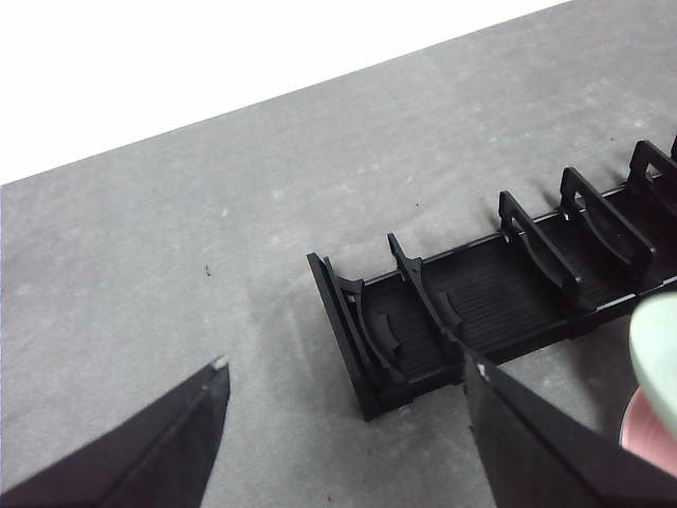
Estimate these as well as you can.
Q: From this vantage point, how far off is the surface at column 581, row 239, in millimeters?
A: 451 mm.
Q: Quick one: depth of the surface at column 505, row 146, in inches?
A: 21.9 in.
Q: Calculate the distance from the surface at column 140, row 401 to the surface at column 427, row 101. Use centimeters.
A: 48.8 cm.
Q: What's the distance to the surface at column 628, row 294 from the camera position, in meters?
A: 0.401 m.
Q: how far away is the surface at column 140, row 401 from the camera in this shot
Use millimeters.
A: 431 mm.
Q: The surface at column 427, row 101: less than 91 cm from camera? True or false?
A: True.
